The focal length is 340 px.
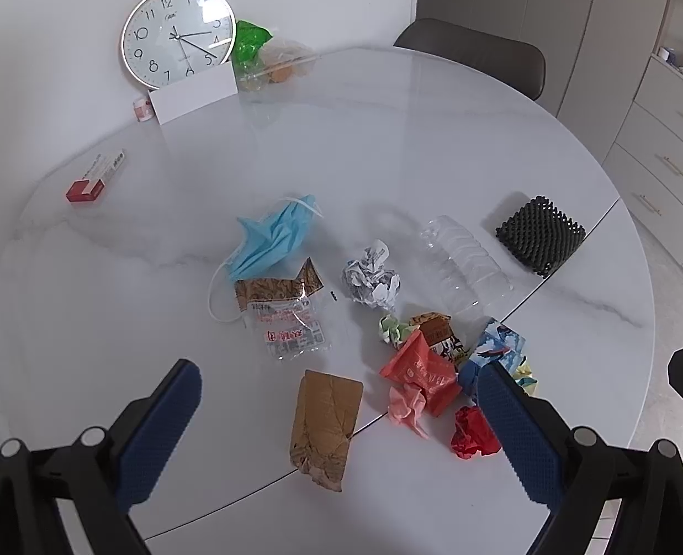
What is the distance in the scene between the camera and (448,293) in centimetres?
37.6

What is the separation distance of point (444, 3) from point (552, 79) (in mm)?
936

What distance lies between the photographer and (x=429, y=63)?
75.4cm

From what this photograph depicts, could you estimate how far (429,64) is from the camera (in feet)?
2.46

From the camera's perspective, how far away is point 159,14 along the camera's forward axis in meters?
0.47

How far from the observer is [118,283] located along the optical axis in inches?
15.38

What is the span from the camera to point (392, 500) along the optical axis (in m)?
0.26

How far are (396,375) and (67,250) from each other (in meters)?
0.54

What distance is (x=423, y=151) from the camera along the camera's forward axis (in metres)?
0.52

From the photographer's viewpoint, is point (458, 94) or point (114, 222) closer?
point (114, 222)

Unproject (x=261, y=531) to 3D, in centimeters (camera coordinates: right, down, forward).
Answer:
(-7.2, 23.3, 24.1)

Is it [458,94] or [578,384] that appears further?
[458,94]

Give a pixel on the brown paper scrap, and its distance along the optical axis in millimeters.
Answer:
[324,426], 266 millimeters

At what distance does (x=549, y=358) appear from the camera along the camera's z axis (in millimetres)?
326

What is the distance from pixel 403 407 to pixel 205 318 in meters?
0.23

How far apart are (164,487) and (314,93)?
2.384ft

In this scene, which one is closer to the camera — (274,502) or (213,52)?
(274,502)

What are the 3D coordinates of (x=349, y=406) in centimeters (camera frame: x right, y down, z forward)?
(0.7, 11.2, 28.1)
